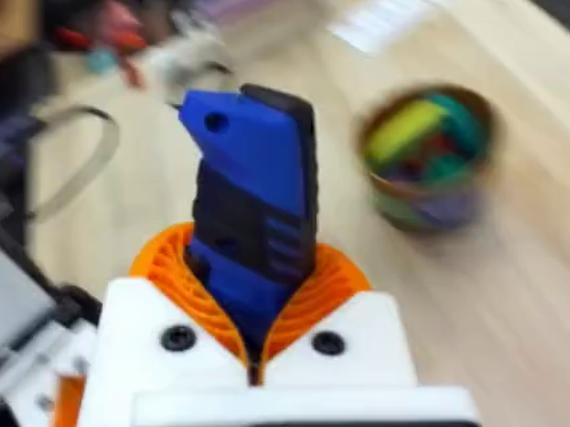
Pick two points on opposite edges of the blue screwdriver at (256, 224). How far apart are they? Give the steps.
Real size ~ 4.2 cm
Opposite edges: (194, 228), (315, 222)
Apparent size = sqrt((315 - 194)**2 + (228 - 222)**2) = 121 px
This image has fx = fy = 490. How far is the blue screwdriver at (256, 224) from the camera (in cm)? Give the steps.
Distance from the camera = focal length * real size / apparent size = 490 * 4.2 / 121 = 17.0 cm
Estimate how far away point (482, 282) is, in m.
0.482
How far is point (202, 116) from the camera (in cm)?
15.8
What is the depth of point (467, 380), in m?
0.439
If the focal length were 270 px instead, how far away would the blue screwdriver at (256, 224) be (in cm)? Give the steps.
Distance from the camera = focal length * real size / apparent size = 270 * 4.2 / 121 = 9.4 cm
